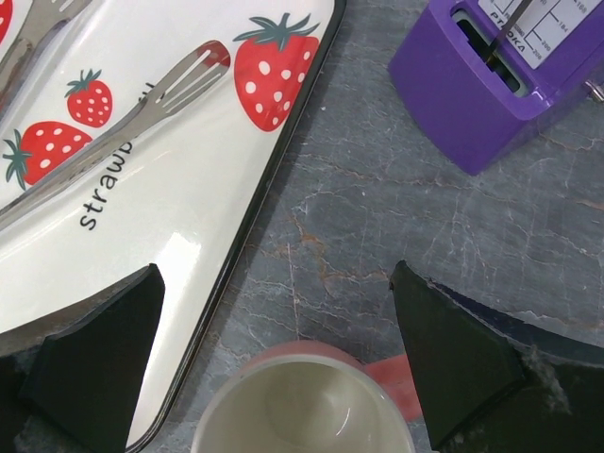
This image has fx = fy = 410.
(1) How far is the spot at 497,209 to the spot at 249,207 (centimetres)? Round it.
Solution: Close to 15 centimetres.
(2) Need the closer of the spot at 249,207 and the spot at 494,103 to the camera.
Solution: Pretty sure it's the spot at 494,103.
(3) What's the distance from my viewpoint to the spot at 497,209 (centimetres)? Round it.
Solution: 26 centimetres, roughly.
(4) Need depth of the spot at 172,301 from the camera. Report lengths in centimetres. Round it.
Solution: That's 25 centimetres.
